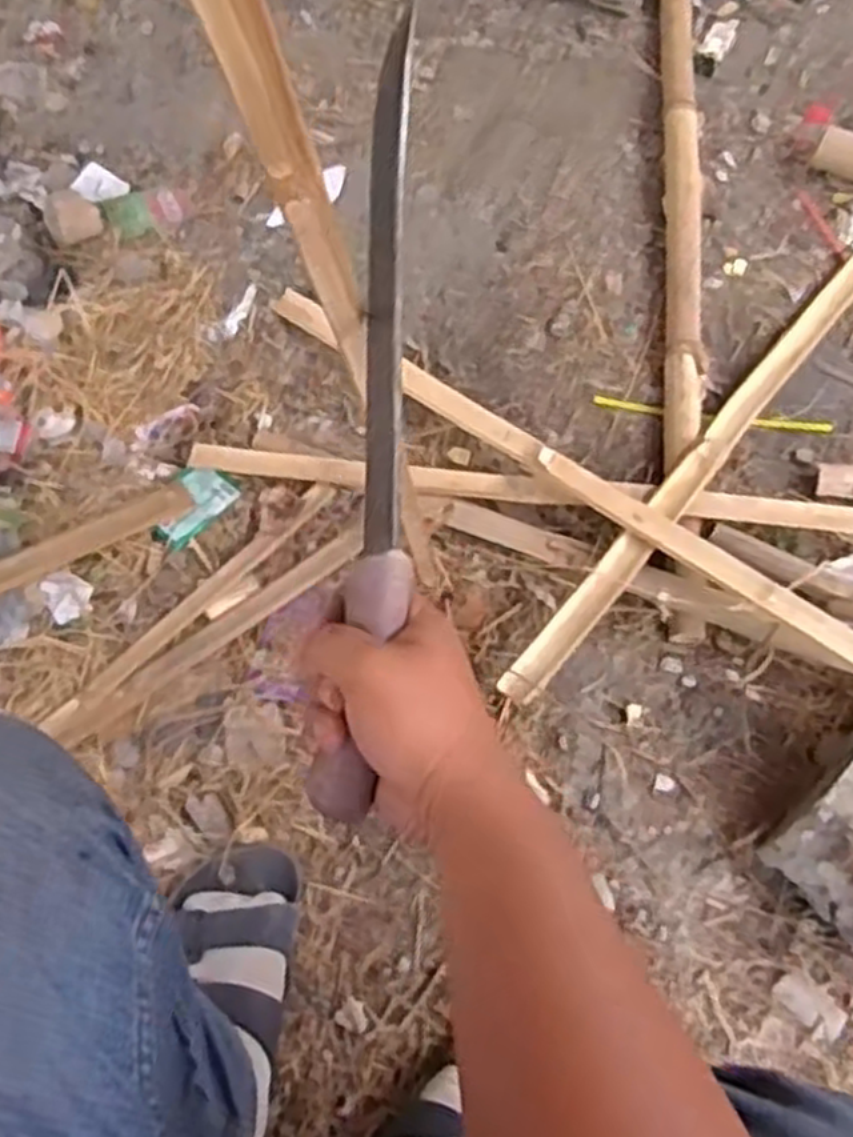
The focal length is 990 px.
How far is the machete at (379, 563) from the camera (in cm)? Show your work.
Edges: (411, 4), (332, 818)
True size ~ 40.6 cm
Size in pixels = sqrt((411 - 332)**2 + (818 - 4)**2) = 818 px
Distance = focal length * true size / size in pixels = 990 * 40.6 / 818 = 49.1 cm
